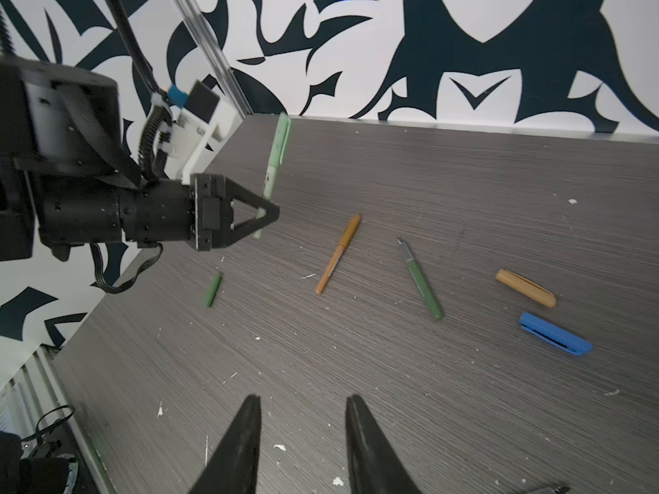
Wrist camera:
hey which is further back, the tan cap at (526, 287) or the surface at (540, 173)
Answer: the surface at (540, 173)
Along the viewing direction, how far away is the surface at (498, 345), in centimetres?
Answer: approx. 32.3 cm
I need the depth offset of the blue cap at (556, 334) relative to the surface at (218, 187), please. I need it in centimetres.
Answer: approx. 5.5 cm
In terms of depth, which comes first from the camera: the surface at (508, 450) or the surface at (157, 284)?
Answer: the surface at (508, 450)
